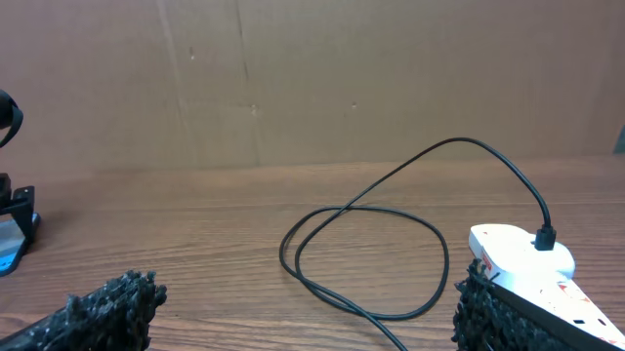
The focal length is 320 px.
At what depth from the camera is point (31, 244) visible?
460mm

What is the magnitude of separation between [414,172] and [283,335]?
386 mm

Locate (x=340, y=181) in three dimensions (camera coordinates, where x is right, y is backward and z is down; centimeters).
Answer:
(5.4, -56.4, 1.4)

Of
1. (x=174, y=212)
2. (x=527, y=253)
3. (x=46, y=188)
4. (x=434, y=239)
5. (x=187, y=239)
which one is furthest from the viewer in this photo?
(x=46, y=188)

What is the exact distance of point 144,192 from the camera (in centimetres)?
58.5

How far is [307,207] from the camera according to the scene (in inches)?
19.38

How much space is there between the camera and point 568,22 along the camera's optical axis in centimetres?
50.3

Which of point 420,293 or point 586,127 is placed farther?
point 586,127

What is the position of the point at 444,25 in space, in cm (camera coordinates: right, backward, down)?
(22.4, -52.2, -24.6)

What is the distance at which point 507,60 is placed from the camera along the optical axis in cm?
53.5

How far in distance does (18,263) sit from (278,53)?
495 millimetres

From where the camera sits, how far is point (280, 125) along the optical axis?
0.619 metres

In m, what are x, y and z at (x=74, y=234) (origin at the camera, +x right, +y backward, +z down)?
(-0.356, -0.476, 0.092)

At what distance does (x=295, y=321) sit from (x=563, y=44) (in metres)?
0.599

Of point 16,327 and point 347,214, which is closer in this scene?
point 16,327

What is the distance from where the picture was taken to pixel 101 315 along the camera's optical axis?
7.1cm

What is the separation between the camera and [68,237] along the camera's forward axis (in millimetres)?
468

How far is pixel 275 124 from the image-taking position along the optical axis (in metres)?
0.620

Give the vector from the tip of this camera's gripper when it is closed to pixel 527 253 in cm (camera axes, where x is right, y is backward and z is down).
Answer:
(19.6, -18.6, 3.7)

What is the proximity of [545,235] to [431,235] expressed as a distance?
14.1cm

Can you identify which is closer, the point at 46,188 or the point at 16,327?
the point at 16,327

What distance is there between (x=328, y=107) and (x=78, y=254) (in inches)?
17.88

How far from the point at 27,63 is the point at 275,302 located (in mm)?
686

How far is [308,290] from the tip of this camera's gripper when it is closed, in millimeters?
260

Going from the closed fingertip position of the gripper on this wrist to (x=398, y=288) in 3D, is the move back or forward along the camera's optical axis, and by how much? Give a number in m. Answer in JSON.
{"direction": "forward", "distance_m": 0.236}

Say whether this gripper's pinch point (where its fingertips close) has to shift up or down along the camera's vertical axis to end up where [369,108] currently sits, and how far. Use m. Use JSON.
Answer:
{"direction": "up", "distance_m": 0.157}

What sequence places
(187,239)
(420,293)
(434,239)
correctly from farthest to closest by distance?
(187,239)
(434,239)
(420,293)
